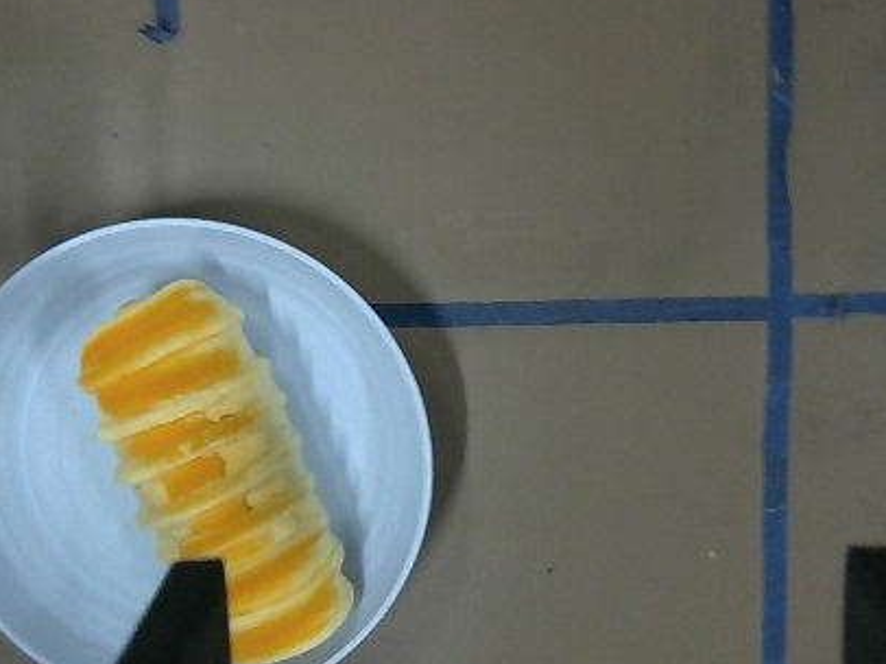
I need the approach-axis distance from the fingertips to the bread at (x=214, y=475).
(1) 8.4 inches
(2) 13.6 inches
1
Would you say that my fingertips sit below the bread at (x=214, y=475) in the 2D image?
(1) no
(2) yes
2
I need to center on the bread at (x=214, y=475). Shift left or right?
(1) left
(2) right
1
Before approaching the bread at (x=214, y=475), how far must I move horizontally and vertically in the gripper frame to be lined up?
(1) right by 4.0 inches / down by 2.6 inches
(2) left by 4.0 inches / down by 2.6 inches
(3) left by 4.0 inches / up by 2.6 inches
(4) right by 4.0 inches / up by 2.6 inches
2
